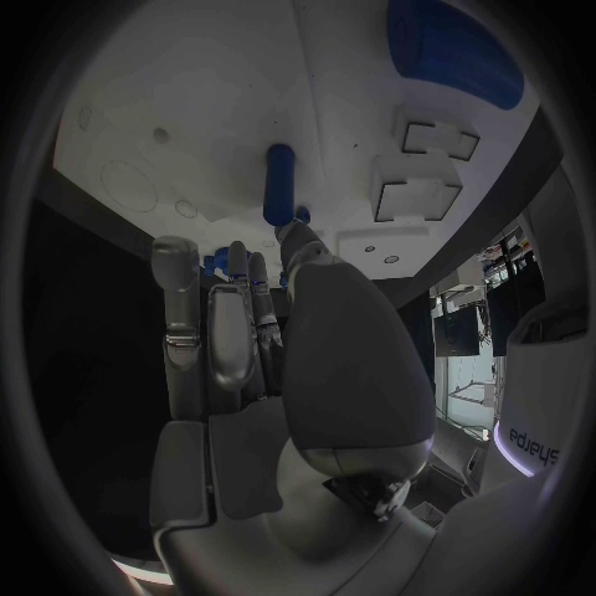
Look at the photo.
Input: wondering how long the thick blue cylinder at pixel column 278, row 205 is
Use a full sentence.
Output: The length of the thick blue cylinder at pixel column 278, row 205 is about 4.0 cm.
Input: What's the distance from my viewpoint to the thick blue cylinder at pixel column 278, row 205? Use a full sentence.
Output: The thick blue cylinder at pixel column 278, row 205 lies at roughly 7.5 cm from the camera.
